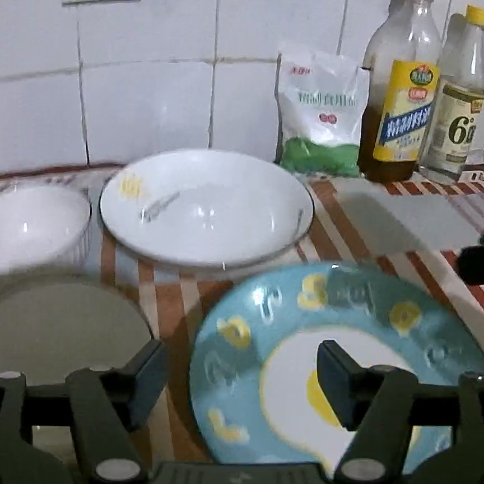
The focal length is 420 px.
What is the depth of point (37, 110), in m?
0.425
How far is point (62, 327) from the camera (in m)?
0.250
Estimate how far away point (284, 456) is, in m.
0.214
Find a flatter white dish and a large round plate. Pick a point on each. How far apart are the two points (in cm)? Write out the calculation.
Flatter white dish: at (200, 207), depth: about 42.7 cm
Large round plate: at (259, 401), depth: about 24.1 cm
Difference in the image plane: about 14.5 cm
Depth difference = 42.7 - 24.1 = 18.6 cm
Total distance = sqrt(difference in the image plane^2 + depth difference^2) = sqrt(14.5^2 + 18.6^2) = 23.6 cm
